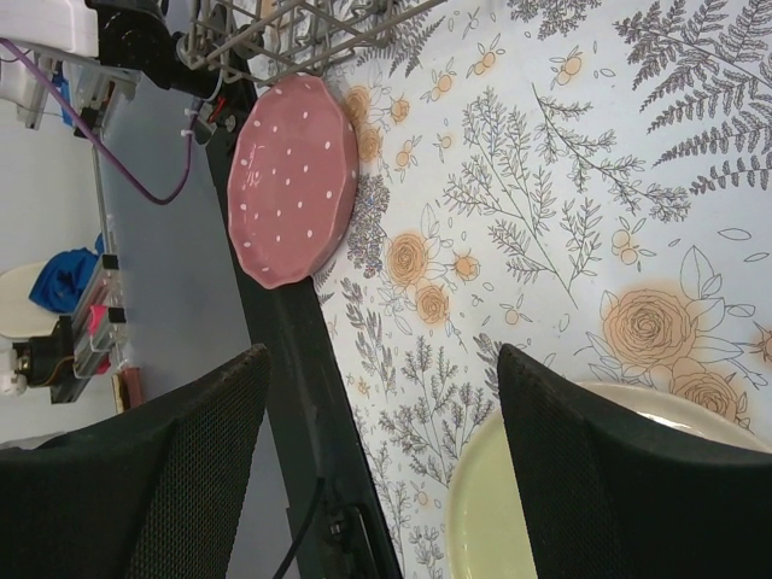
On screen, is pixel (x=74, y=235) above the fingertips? Yes.
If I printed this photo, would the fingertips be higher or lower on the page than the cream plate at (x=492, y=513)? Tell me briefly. The fingertips are higher in the photo.
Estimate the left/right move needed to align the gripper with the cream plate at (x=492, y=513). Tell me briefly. Approximately 66 millimetres to the right.
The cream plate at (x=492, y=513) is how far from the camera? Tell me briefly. I'd estimate 289 millimetres.
